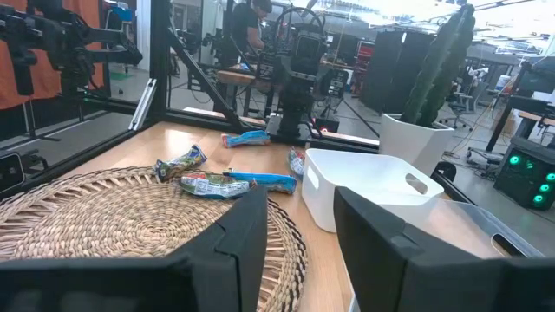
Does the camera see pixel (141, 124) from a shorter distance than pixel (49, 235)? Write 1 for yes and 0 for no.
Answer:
0
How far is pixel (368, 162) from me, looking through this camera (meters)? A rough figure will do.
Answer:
0.53 metres
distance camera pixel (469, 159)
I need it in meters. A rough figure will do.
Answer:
4.13 metres
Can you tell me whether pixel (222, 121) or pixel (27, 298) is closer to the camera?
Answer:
pixel (27, 298)
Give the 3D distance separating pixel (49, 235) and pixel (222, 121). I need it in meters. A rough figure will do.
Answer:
0.52 metres
